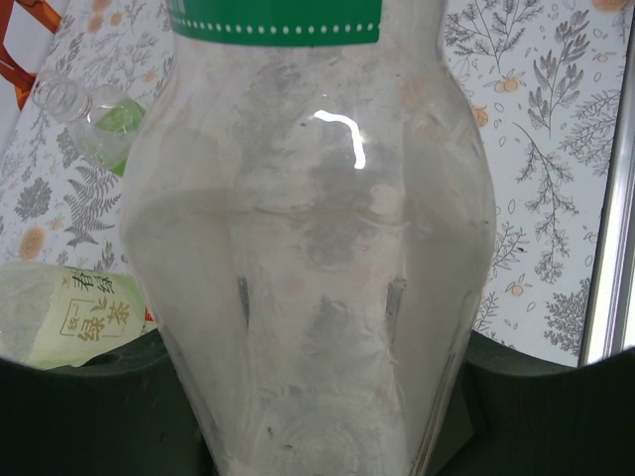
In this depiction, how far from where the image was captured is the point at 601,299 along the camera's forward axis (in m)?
0.27

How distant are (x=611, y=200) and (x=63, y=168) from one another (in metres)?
0.58

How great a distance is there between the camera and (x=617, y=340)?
0.26m

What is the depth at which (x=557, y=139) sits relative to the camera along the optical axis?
29.9cm

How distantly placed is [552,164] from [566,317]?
116mm

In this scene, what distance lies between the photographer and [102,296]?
0.23 metres

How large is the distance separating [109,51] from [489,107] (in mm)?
486

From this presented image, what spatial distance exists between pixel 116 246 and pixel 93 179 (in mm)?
101

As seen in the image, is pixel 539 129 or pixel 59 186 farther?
pixel 59 186

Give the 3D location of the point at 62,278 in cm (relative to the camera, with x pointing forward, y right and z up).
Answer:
(21.2, -13.9, -2.2)

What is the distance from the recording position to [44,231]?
0.47 m

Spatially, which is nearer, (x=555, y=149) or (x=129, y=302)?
(x=129, y=302)

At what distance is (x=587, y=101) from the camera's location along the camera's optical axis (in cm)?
29.9

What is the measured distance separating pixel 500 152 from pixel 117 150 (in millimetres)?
309

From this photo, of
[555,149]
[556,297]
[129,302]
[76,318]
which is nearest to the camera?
[76,318]

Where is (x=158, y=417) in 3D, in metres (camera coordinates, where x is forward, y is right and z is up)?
(0.068, -0.027, -0.032)

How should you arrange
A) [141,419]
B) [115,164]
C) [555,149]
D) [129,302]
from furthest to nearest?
[115,164]
[555,149]
[129,302]
[141,419]

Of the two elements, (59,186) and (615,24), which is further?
(59,186)

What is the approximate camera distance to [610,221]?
0.27m

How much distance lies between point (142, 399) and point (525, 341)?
28.0cm

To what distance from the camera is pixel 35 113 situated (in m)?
0.54

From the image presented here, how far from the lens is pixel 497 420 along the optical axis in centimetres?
6.1

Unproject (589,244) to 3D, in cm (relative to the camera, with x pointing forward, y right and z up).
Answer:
(27.5, 19.7, -0.4)
